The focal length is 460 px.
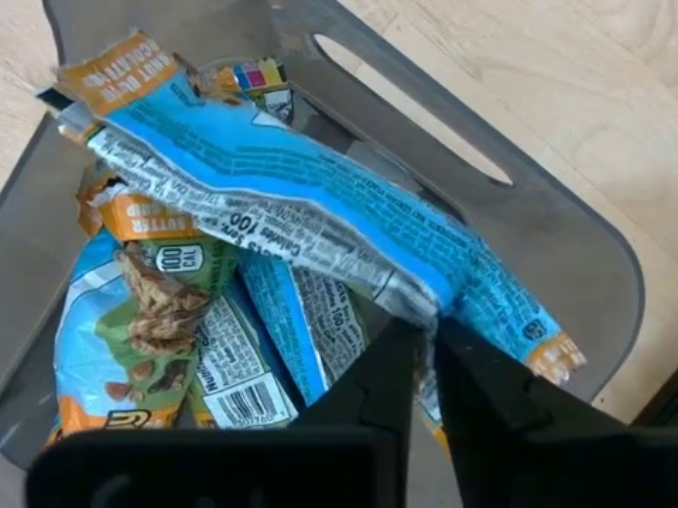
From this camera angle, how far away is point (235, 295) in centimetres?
13.6

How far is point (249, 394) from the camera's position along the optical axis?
13.5 centimetres

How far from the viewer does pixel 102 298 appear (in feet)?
0.397

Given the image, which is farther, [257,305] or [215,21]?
[215,21]

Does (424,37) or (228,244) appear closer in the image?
(228,244)

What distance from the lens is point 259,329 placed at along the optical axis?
0.450ft

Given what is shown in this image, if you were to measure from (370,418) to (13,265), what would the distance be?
0.173 metres

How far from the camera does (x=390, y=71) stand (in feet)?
0.559

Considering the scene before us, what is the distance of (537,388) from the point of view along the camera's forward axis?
6.7 cm

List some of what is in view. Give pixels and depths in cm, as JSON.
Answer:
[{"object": "blue-wrapped bar", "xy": [294, 199], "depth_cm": 9.5}]

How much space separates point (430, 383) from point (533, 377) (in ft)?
0.103

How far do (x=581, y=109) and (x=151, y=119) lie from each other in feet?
0.514

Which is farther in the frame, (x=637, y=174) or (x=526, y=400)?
(x=637, y=174)

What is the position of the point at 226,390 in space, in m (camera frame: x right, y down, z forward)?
(-0.032, 0.039, 0.134)

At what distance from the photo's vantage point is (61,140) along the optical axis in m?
0.171

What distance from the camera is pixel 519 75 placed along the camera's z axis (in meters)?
0.171

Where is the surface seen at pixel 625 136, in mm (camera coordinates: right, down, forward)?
(116, -48, 176)

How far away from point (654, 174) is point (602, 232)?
32 millimetres
